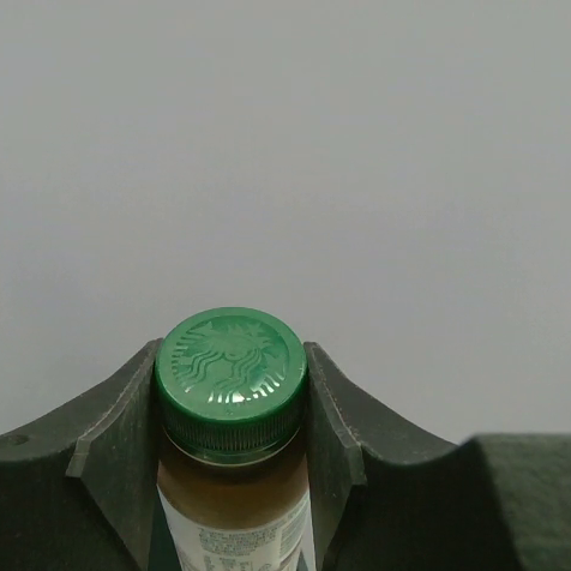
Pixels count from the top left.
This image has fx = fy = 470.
**Guess how far the green cap at column 230, row 366 is from the lens. Reply in plain English.**
The range from the camera to the green cap at column 230, row 366 is 122 mm.

**The green cap at column 230, row 366 less wide than 18 mm? Write 1 for yes and 0 for no.**
0

